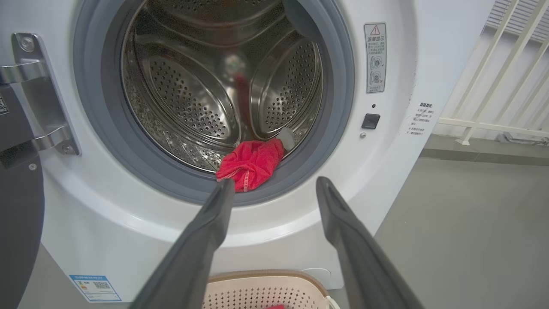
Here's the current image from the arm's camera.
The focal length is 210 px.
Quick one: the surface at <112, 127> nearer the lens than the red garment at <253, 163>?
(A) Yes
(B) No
A
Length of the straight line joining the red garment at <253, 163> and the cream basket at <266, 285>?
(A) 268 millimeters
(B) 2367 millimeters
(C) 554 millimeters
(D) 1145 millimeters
A
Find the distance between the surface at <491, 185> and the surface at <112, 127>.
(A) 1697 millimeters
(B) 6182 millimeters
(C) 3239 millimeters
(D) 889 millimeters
A
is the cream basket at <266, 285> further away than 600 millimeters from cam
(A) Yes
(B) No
B
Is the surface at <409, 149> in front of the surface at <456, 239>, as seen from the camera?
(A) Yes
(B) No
A
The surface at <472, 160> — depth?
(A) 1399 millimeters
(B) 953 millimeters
A
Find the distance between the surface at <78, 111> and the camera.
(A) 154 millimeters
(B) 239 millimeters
B
